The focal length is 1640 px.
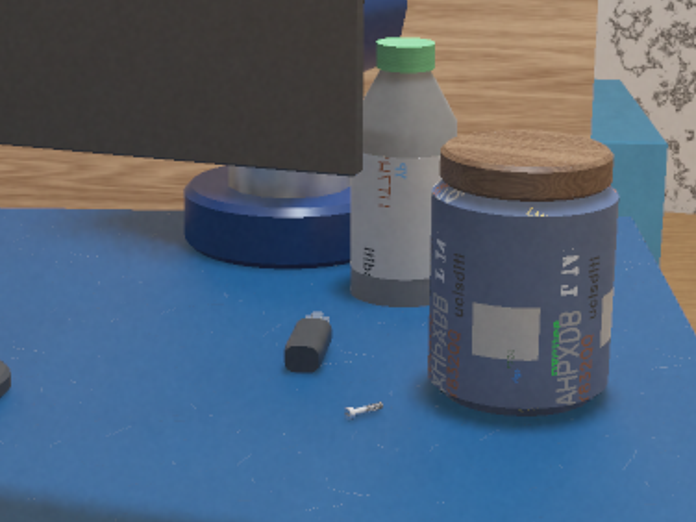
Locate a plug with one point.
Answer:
(308, 343)

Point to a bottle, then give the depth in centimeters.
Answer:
(398, 176), 83.1 centimeters

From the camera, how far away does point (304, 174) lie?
0.922 meters

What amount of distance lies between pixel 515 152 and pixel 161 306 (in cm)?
23.5

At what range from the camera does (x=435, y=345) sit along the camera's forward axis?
2.371 ft

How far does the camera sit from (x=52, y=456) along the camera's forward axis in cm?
66.8

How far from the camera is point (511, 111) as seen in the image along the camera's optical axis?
1.312 m

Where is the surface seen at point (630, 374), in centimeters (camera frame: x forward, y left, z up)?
(75.9, -13.2, -5.3)

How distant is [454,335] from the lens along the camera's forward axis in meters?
0.708

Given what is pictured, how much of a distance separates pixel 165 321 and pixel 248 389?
0.343 feet

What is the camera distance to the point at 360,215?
0.849 meters

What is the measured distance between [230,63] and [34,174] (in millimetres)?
786

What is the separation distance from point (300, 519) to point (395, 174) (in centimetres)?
26.2

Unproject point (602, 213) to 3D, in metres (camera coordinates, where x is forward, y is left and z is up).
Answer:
(0.691, -0.108, 0.020)

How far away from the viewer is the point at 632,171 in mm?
2522

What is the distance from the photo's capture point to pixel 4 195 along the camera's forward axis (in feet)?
4.400

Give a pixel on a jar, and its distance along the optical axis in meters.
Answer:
(522, 271), 0.685 meters
